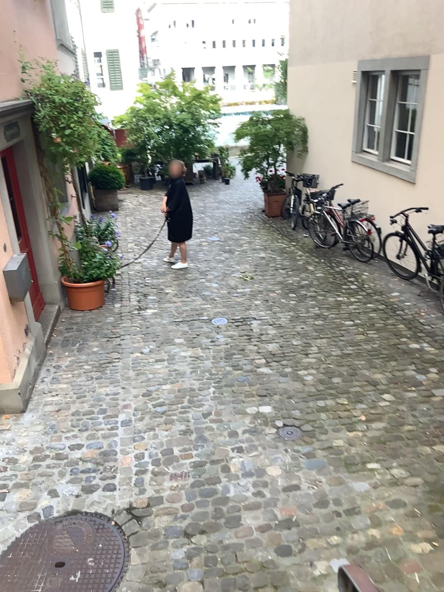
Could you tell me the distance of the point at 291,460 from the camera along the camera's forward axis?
3324mm

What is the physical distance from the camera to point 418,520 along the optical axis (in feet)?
9.22

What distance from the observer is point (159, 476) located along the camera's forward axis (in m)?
3.23

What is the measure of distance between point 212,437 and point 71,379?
1520 mm

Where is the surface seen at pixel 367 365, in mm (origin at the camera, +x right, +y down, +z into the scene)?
(1336, 691, 4492)

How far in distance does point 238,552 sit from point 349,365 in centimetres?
226

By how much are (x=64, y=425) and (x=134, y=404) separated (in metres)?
0.55

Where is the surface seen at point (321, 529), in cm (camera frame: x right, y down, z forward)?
(56, 134, 276)

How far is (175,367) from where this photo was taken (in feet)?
14.9

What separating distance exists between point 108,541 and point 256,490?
92 cm

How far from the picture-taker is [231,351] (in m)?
4.83

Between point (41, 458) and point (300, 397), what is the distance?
2.01 m

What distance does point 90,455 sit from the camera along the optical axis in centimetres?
344

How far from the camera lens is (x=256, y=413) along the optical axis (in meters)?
3.83

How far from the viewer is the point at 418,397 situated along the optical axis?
13.0ft

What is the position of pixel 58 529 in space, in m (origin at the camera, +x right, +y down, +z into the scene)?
(-0.95, 1.40, 2.87)

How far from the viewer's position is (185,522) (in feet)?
9.43
